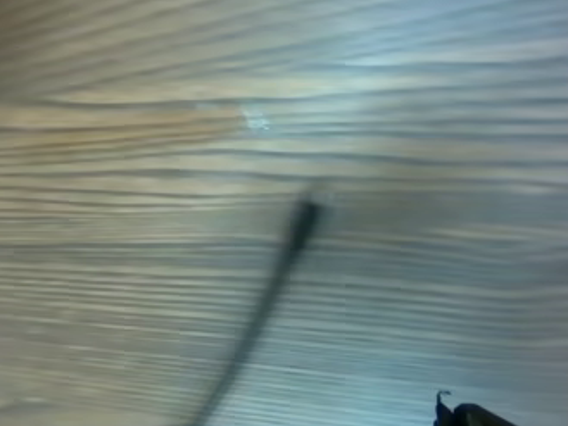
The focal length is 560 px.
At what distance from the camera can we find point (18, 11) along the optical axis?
251mm

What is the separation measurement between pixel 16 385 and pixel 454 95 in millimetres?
259

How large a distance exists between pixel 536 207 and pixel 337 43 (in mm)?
96

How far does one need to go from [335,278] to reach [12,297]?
0.169m

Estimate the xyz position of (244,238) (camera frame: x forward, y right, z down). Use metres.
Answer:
(0.249, -0.018, 0.011)

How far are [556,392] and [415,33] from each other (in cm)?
14.8

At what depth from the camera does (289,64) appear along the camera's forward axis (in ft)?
0.767

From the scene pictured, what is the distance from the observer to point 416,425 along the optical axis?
0.249m

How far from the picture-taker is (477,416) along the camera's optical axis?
0.094 meters

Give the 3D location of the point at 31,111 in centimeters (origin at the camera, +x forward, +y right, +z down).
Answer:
(25.8, -12.3, -5.1)

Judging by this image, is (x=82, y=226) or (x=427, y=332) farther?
(x=82, y=226)

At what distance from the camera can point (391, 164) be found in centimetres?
23.4

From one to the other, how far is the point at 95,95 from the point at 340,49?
0.111 meters

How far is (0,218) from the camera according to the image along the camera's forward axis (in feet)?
0.889

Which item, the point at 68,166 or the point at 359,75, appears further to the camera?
the point at 68,166

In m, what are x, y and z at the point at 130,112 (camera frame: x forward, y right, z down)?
(0.249, -0.070, -0.046)

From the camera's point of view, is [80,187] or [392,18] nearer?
[392,18]

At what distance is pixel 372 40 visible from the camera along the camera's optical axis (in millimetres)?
227

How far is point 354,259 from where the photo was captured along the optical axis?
24.2cm

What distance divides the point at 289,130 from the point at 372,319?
0.087m

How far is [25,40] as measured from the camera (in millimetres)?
252
